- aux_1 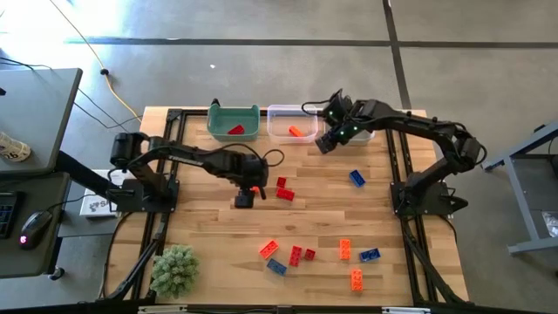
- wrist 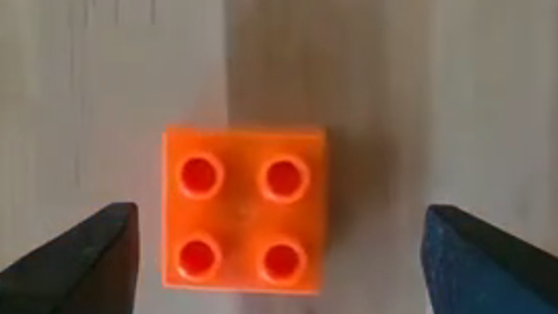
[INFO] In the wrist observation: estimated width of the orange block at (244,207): 0.032m
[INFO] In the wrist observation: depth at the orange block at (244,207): 0.129m
